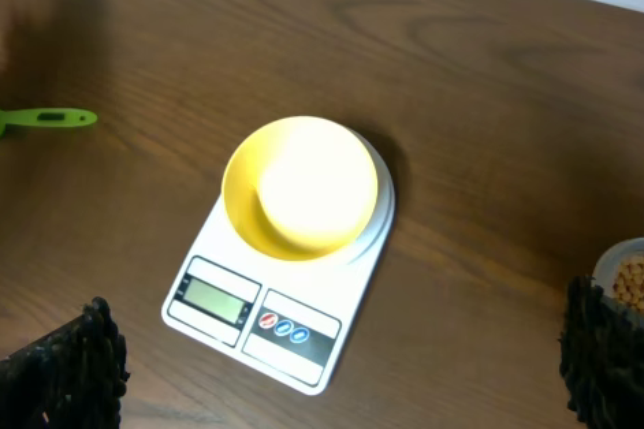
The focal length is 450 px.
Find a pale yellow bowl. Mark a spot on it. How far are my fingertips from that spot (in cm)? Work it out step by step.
Where the fingertips would meet: at (328, 343), depth ≈ 9.5 cm
Pale yellow bowl: at (298, 185), depth ≈ 37.9 cm
Forward = object depth - fingertip depth = 37.9 - 9.5 = 28.4 cm
Right of the fingertips ≈ -2.6 cm
Down from the fingertips ≈ -3.1 cm
Distance = √(forward² + right² + down²) = √(28.4² + (-2.6)² + (-3.1)²) = 28.7 cm
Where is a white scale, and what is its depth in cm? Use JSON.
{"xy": [268, 308], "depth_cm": 36.4}
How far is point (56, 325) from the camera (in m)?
0.388
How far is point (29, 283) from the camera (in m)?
0.404
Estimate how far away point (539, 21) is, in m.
0.484
